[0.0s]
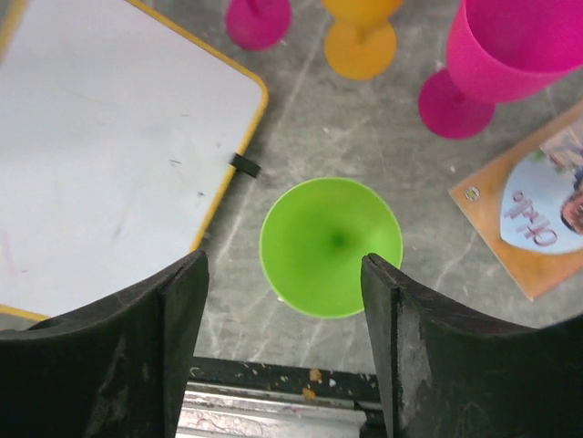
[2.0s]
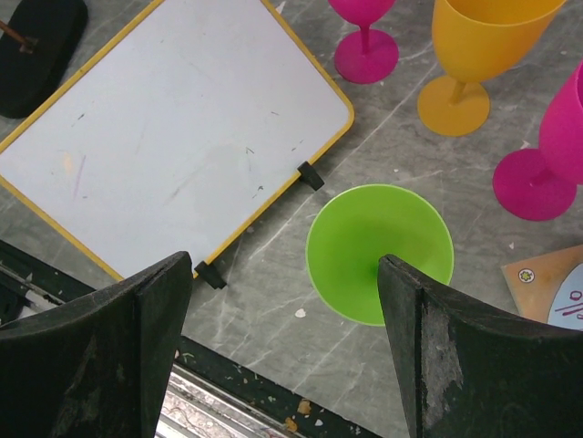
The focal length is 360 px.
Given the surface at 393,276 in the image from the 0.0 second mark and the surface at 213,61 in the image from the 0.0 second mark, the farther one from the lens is the surface at 213,61 in the image from the 0.0 second mark.
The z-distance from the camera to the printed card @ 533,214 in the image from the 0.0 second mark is 34 cm.
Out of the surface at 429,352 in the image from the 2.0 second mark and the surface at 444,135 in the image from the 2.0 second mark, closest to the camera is the surface at 429,352 in the image from the 2.0 second mark.
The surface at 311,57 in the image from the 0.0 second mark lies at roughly 38 cm from the camera.
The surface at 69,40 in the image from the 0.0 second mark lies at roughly 29 cm from the camera.
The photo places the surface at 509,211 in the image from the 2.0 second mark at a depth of 35 cm.
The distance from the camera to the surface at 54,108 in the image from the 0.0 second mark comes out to 30 cm.
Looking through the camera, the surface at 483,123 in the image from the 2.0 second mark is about 38 cm away.
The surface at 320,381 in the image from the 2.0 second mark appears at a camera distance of 35 cm.
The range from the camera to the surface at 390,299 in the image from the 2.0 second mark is 13 cm.
